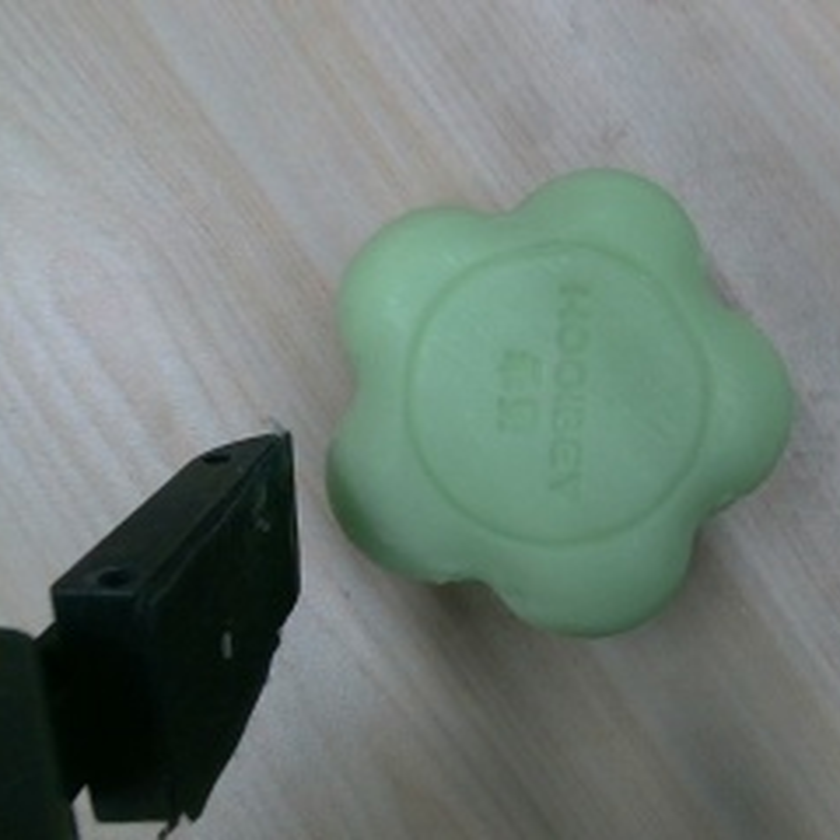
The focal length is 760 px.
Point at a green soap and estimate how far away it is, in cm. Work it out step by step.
Position in the image: (565, 418)
Opposite edges: (546, 628), (578, 171)
Apparent size = √((578 − 546)² + (628 − 171)²) = 458 px
Real size ≈ 6.1 cm
Depth = focal length × real size / apparent size = 760 × 6.1 / 458 = 10.1 cm
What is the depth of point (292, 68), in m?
0.130
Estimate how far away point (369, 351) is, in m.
0.099
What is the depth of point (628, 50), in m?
0.132
